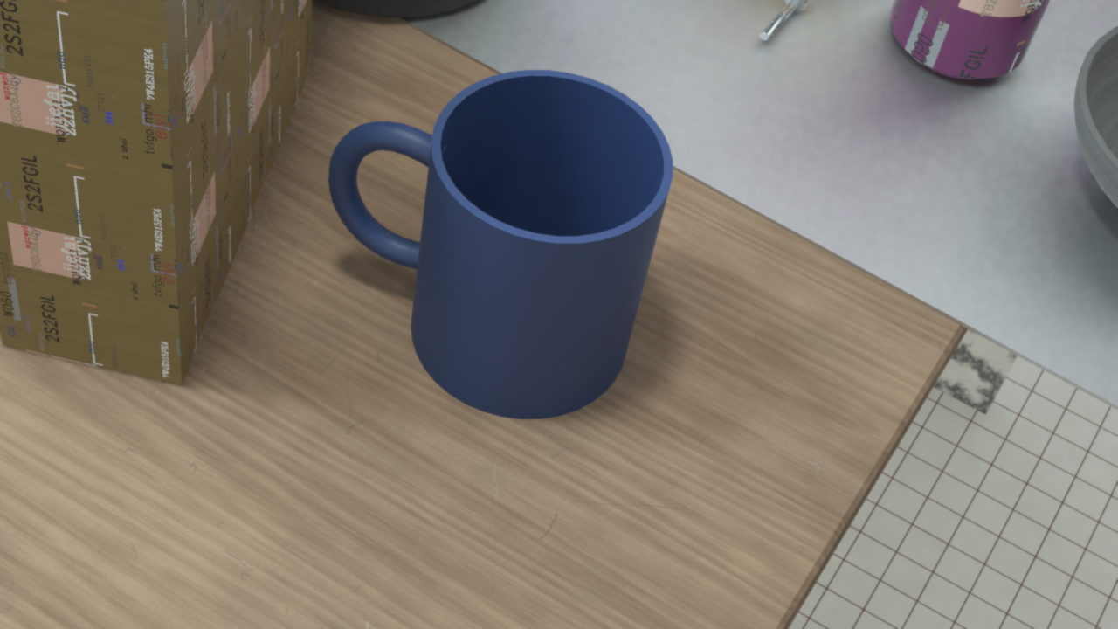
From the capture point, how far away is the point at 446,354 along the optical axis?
23.72 inches

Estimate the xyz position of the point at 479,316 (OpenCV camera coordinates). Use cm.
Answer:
(-2.6, 0.1, 57.7)

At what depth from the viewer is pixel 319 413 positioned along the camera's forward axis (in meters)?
0.60

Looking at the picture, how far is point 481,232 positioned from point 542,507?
10.1cm

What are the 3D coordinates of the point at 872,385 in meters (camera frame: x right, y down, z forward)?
(0.115, 0.026, 0.644)

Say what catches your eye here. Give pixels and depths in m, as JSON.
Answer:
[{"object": "mug", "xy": [506, 282], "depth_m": 0.560}]

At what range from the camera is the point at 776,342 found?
0.65 meters

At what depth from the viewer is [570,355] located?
589 millimetres

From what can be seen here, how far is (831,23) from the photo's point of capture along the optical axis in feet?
2.54

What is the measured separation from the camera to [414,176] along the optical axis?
681mm

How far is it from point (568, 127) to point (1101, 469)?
1.28m

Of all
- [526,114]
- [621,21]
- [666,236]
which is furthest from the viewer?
[621,21]

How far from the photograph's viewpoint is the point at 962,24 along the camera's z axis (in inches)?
28.82

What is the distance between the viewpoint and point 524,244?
1.789ft

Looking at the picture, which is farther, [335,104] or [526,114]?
[335,104]

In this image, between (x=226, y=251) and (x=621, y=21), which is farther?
(x=621, y=21)

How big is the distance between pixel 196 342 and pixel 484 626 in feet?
0.48

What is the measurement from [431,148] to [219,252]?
9.7 centimetres
